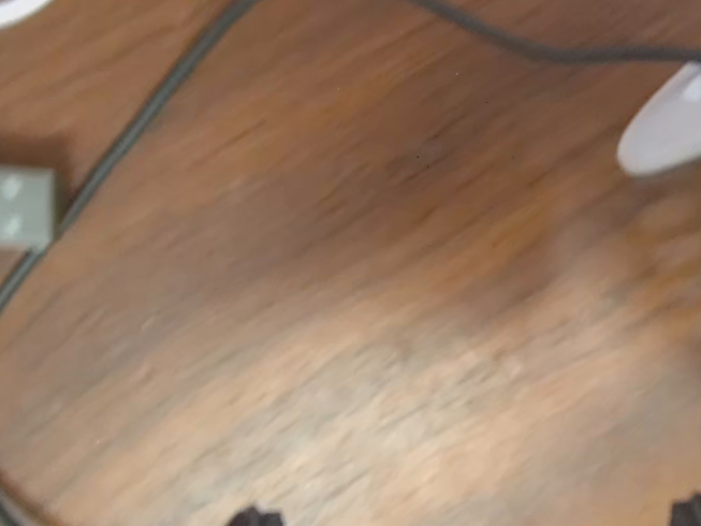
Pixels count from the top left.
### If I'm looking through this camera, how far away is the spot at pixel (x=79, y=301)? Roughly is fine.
Around 149 mm

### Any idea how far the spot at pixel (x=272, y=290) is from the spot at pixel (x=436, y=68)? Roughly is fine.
Around 51 mm

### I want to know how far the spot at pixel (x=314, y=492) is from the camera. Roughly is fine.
Around 159 mm

